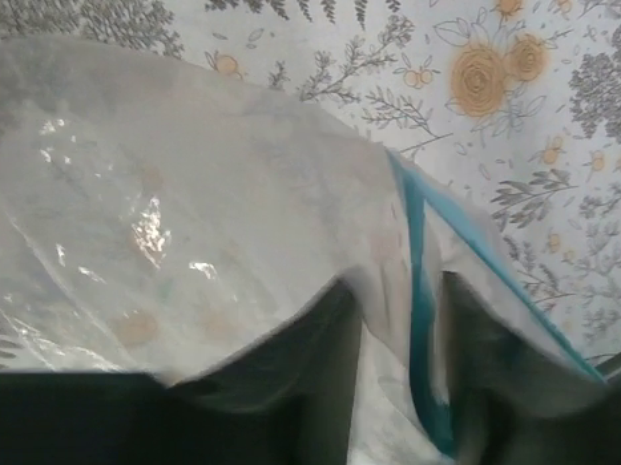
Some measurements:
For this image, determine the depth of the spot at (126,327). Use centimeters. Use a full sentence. The distance from the camera to the spot at (126,327) is 29.9 cm.
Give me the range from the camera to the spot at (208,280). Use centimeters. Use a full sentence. The estimated depth of the spot at (208,280) from the camera is 30.8 cm.
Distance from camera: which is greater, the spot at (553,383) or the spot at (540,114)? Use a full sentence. Of the spot at (553,383) and the spot at (540,114), the more remote from the camera is the spot at (540,114).
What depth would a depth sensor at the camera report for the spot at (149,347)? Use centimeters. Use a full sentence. The range from the camera to the spot at (149,347) is 30.4 cm.
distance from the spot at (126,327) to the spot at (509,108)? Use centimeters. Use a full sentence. Measured point to point, the spot at (126,327) and the spot at (509,108) are 25.6 cm apart.
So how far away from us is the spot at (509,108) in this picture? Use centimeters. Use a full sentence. From the viewpoint of this photo, the spot at (509,108) is 35.2 cm away.
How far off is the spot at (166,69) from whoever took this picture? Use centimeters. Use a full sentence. Relative to the camera, the spot at (166,69) sits at a depth of 28.3 cm.
